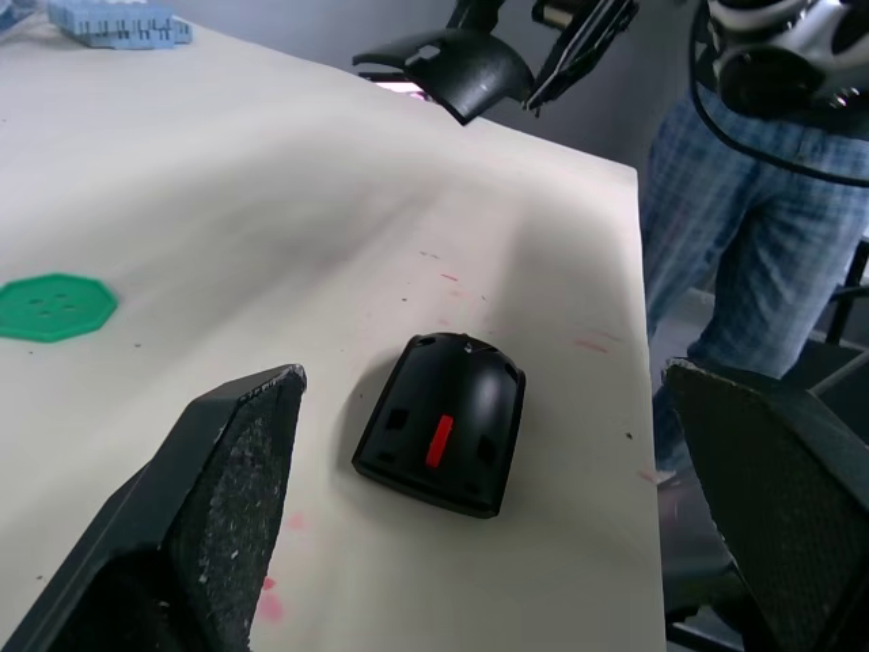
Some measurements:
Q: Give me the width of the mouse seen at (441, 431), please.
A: Roughly 5.7 cm.
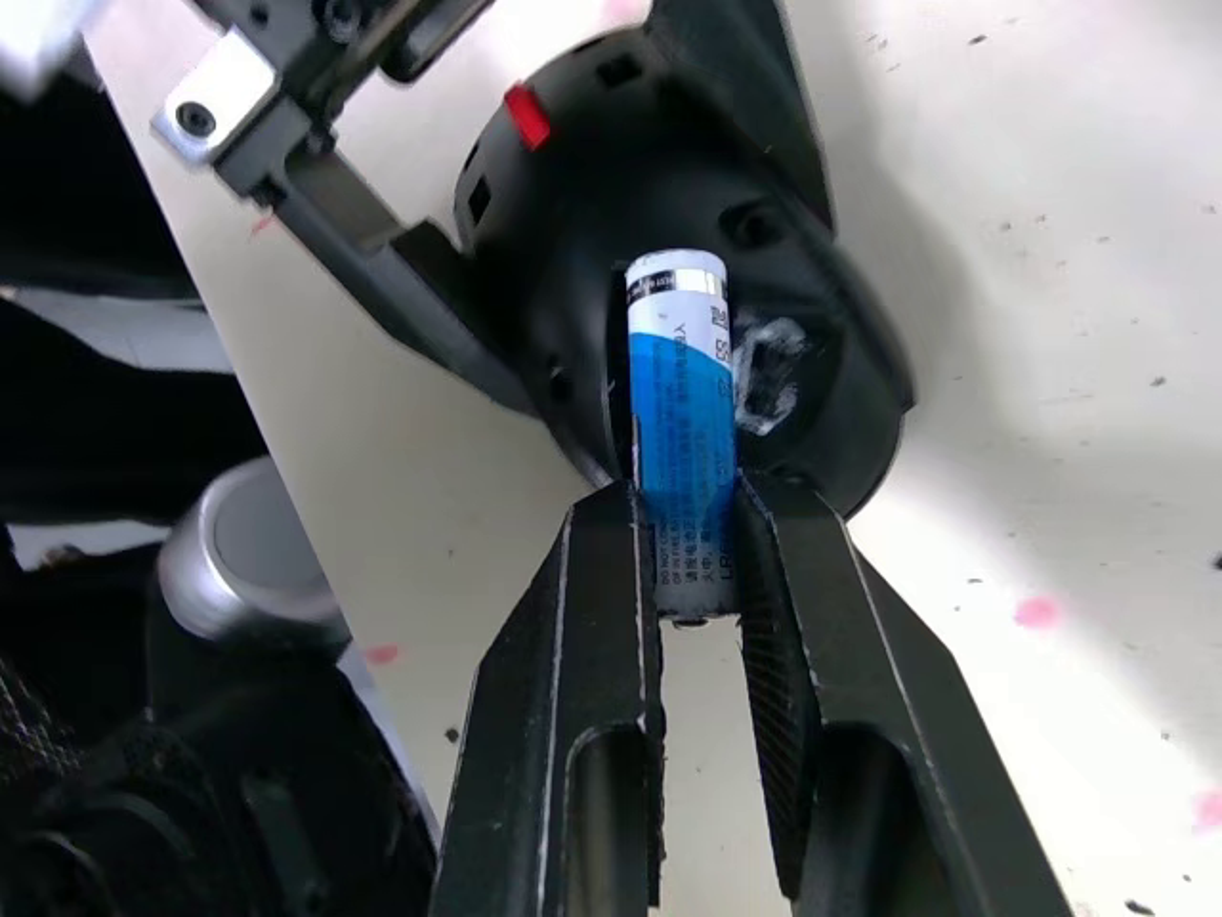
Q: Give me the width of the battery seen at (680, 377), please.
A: Roughly 1.3 cm.
